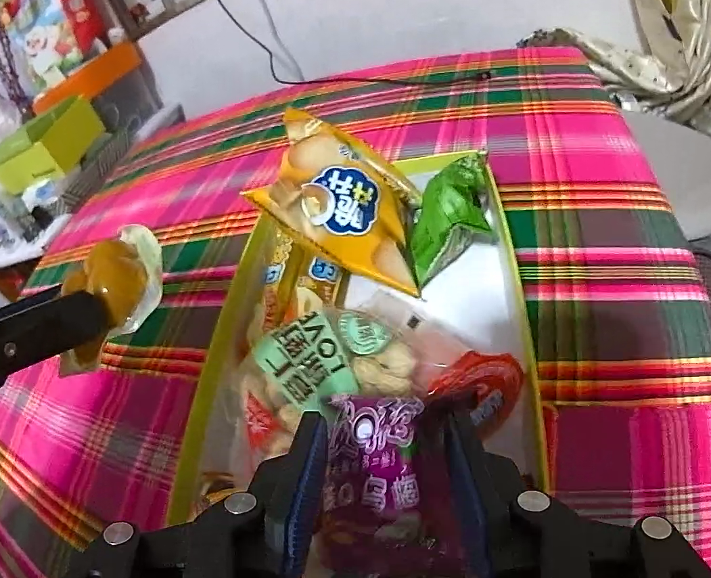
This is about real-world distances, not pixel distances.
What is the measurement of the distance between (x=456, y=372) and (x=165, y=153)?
1.997ft

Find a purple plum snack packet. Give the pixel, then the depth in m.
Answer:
(385,483), 0.106 m

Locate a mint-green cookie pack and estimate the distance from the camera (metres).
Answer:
(316, 362), 0.158 metres

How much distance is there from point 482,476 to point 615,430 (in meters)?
0.106

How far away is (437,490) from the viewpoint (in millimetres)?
104

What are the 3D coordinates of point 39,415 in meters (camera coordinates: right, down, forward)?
(-0.290, 0.107, 0.284)

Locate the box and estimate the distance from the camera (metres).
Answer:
(223,327), 0.222 metres

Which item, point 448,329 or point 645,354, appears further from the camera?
point 448,329

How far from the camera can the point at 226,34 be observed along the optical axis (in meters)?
0.736

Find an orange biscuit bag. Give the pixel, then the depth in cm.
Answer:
[337,206], 20.3 cm

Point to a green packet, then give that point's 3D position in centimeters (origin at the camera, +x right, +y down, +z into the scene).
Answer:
(445, 219), at (4.6, -3.6, 21.0)

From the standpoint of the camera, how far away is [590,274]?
0.662 feet

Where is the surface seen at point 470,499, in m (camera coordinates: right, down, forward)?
(0.024, 0.044, 0.077)

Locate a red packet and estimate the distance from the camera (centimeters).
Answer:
(479, 382), 14.5 centimeters

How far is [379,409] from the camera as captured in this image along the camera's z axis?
11.9cm

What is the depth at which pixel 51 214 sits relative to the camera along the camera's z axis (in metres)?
0.646

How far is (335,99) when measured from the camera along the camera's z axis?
1.591 feet

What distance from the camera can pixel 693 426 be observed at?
13.0cm

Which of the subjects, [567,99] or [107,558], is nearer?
[107,558]

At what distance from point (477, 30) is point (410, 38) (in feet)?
0.408

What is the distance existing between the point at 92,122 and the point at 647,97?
1.025 metres

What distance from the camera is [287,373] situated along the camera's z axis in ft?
0.508

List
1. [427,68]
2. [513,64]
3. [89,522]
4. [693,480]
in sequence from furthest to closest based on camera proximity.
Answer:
[427,68]
[513,64]
[89,522]
[693,480]
